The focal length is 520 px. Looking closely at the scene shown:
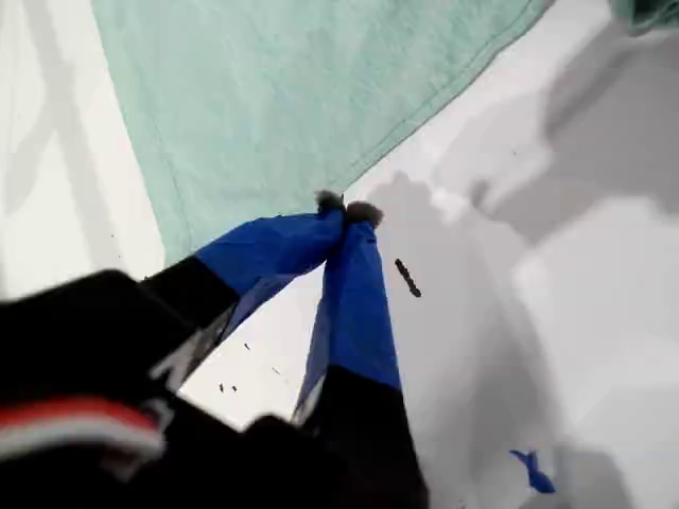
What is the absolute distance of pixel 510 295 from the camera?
0.552 ft

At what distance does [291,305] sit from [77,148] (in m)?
0.182

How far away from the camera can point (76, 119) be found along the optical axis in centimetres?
31.0

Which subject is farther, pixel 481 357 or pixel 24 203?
pixel 24 203

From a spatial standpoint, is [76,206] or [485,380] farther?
[76,206]

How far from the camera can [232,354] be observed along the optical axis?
0.247 meters

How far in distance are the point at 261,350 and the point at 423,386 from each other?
81mm

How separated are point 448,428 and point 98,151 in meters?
0.245

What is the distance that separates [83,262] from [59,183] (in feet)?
0.170

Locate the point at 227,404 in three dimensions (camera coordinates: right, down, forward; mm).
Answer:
(-52, 72, 250)

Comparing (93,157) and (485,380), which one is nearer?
(485,380)

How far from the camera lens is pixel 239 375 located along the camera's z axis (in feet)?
0.802

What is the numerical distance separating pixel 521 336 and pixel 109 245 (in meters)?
0.238

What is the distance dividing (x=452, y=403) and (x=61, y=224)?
0.887 feet

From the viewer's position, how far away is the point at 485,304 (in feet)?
0.569

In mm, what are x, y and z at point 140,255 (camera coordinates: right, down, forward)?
(-109, 0, 291)

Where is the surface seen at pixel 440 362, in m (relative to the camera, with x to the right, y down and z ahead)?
(0.037, 0.038, 0.184)

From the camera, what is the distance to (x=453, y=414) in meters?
0.183

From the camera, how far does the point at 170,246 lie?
277 mm

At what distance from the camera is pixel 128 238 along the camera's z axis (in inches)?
11.61

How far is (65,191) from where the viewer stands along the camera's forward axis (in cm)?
32.4
